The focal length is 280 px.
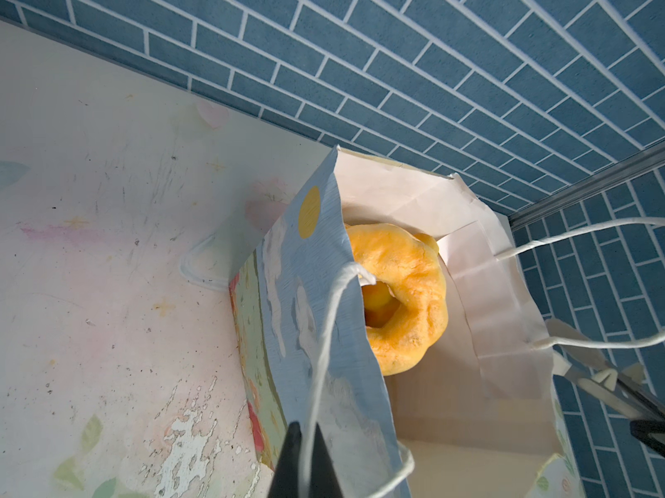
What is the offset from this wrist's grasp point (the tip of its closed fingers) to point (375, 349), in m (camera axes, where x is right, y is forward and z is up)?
(0.038, 0.091, -0.003)

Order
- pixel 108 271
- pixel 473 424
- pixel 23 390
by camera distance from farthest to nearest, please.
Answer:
pixel 108 271
pixel 23 390
pixel 473 424

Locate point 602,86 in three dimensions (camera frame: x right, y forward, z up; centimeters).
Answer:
(43.8, 54.1, 24.8)

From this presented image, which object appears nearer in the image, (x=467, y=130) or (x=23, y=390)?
(x=23, y=390)

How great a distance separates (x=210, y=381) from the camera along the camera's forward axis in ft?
1.021

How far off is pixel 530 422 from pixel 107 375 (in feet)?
1.217

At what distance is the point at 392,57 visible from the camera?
45.9 cm

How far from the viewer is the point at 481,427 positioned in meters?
0.200

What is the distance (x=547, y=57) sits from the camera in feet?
1.601

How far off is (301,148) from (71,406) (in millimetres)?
470

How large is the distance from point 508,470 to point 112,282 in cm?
39.0

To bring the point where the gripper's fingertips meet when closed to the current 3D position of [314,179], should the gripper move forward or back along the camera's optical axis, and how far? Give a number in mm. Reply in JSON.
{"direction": "forward", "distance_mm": 72}

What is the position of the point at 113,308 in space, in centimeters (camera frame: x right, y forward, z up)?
(-25.0, 28.7, -6.3)

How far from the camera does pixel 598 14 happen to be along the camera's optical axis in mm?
445

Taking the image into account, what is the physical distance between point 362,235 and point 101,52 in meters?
0.508

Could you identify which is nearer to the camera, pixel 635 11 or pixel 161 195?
pixel 161 195

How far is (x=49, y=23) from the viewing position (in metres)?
0.370

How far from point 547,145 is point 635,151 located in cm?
20.0

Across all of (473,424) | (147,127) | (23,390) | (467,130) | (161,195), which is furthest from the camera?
(467,130)

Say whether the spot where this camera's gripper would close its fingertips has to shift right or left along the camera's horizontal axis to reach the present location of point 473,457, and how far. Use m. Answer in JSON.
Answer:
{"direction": "right", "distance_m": 0.104}

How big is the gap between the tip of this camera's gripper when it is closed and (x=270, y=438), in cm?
18.7

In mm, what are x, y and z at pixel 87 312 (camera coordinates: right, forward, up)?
(-270, 274, -64)

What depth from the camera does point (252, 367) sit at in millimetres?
276

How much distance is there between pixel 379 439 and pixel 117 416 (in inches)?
11.77

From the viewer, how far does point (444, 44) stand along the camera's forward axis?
45.2cm

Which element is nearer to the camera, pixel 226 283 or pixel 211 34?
pixel 226 283

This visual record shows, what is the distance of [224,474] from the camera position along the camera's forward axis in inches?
11.20
